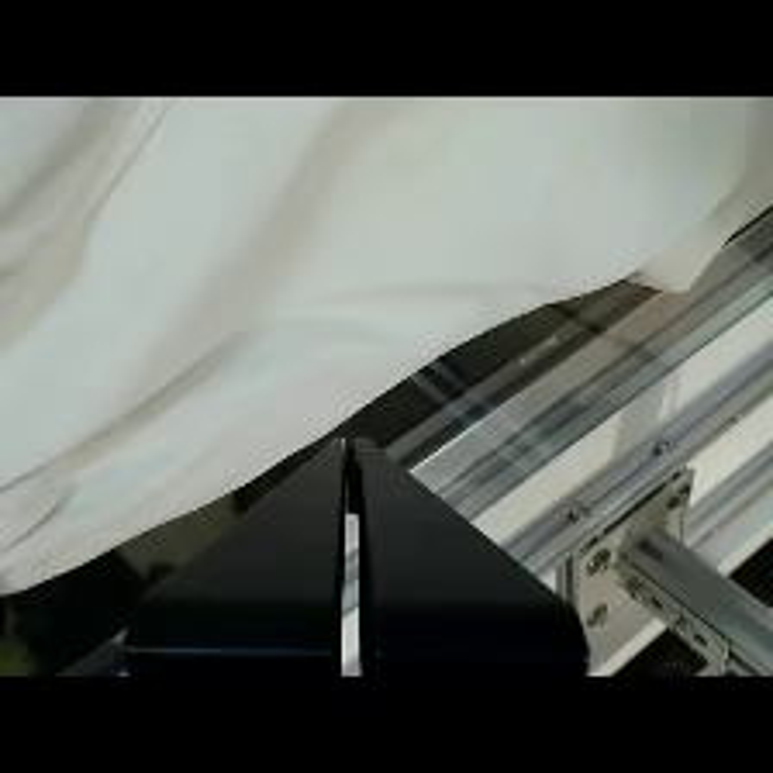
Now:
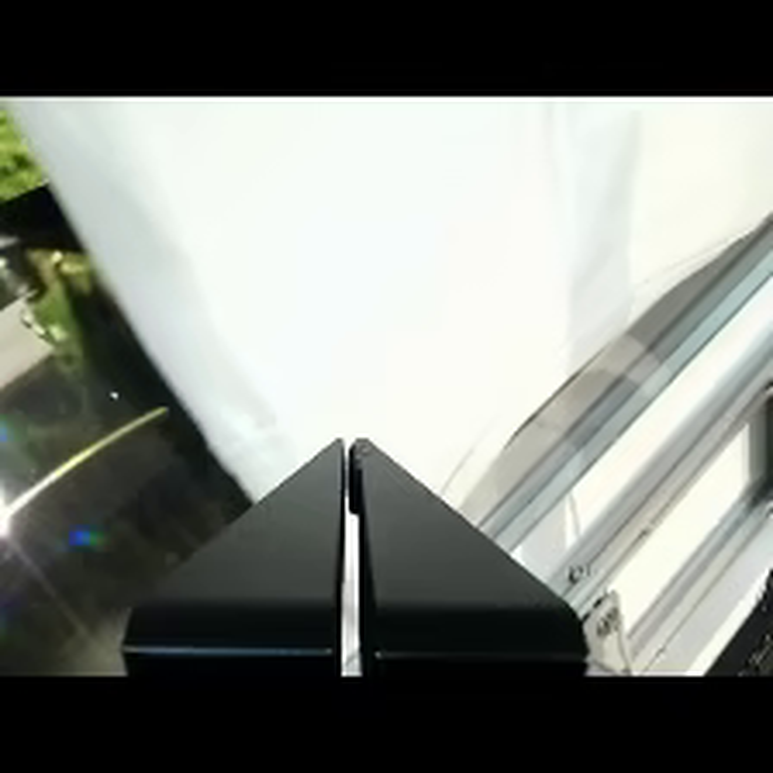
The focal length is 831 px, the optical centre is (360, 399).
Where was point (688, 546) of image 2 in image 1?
[761, 442]
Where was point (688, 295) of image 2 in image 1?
out of view
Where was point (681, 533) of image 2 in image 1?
[759, 427]
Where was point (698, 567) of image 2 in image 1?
[764, 463]
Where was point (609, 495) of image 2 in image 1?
[709, 377]
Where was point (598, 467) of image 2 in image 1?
[708, 348]
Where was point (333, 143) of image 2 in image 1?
out of view
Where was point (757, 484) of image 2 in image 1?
out of view
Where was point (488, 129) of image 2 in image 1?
out of view
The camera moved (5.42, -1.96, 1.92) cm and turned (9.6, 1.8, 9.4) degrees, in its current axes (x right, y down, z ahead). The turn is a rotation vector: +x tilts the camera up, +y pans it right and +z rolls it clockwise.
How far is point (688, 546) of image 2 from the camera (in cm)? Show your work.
Same point in image 1: (761, 442)
Lens distortion: small
Without the rotation = (761, 442) rotated by (-9.6, -1.8, -9.4) degrees = (749, 517)
Parallax in x = 749 - 688 = 61 px
Pixels from centre = 749 - 360 = 389 px
Depth = (focal length * move right - pixels from centre * move ahead) / parallax = (831 * 5.42 - 389 * 1.92) / 61 = (4504.02 - 746.88) / 61 = 3757.14 / 61 = 61.6 cm
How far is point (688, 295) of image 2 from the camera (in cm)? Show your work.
Same point in image 1: out of view, so can't triangulate
Depth: about 53.1 cm
